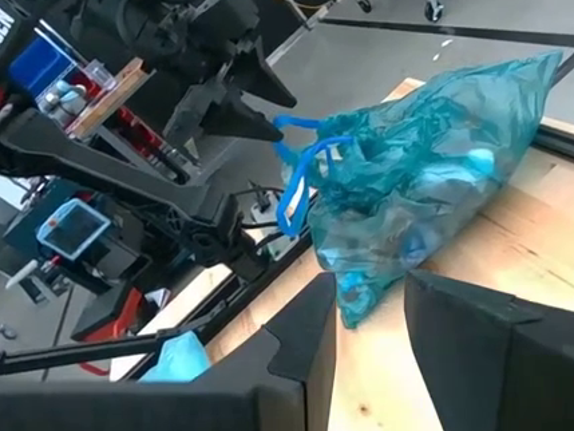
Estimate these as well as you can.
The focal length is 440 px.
The surface at (551, 18) appears at a camera distance of 1.9 m.
The surface at (83, 202) appears at a camera distance of 2.3 m.
The surface at (23, 98) appears at a camera distance of 0.5 m.
The surface at (187, 277) appears at a camera distance of 2.6 m.
The surface at (10, 343) appears at a camera distance of 4.0 m.
The surface at (336, 16) appears at a camera distance of 4.0 m.
